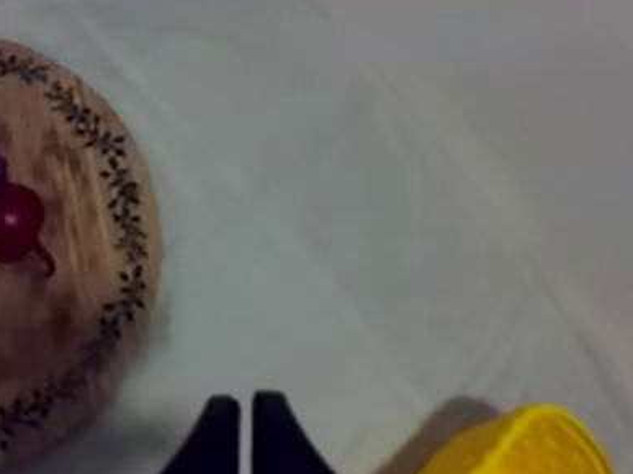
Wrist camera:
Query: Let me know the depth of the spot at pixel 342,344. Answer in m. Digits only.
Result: 0.464
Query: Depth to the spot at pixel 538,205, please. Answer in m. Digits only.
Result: 0.554
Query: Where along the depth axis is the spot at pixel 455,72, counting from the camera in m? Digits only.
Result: 0.535
